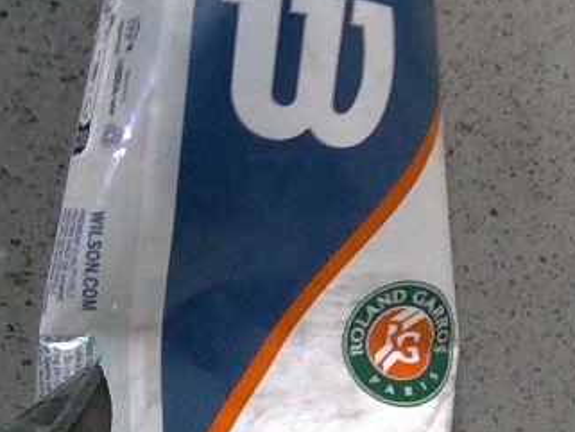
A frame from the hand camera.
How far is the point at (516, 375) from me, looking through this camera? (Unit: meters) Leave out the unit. 0.234
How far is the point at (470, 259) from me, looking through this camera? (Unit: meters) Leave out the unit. 0.232
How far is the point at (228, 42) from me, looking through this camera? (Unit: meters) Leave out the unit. 0.134
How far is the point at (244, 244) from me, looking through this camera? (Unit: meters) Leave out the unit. 0.134
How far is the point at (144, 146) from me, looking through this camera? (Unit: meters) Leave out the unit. 0.134
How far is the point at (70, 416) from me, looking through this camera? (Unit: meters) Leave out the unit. 0.088
